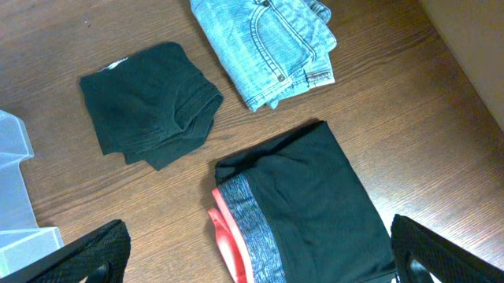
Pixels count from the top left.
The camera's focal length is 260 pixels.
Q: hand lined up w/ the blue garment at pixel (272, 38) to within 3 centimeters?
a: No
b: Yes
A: a: No
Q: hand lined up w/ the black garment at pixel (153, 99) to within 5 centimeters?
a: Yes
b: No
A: b: No
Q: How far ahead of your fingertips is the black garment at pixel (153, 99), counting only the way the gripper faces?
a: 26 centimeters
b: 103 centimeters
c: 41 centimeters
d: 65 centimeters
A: a: 26 centimeters
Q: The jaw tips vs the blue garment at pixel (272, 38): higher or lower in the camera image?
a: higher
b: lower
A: b: lower
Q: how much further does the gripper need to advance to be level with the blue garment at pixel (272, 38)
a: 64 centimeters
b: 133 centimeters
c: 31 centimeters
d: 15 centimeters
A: c: 31 centimeters
